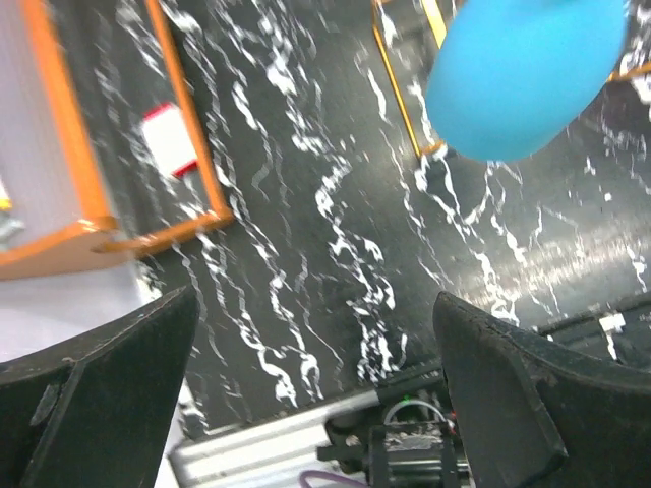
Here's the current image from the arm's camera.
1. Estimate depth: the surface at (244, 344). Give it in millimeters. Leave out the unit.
474
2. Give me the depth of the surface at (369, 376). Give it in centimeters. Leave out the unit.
44.3
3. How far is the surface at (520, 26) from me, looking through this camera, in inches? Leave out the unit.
6.0
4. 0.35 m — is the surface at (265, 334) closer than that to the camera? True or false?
false
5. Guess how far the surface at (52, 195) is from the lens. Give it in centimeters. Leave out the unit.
38.0
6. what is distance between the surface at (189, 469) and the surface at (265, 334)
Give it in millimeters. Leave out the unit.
209
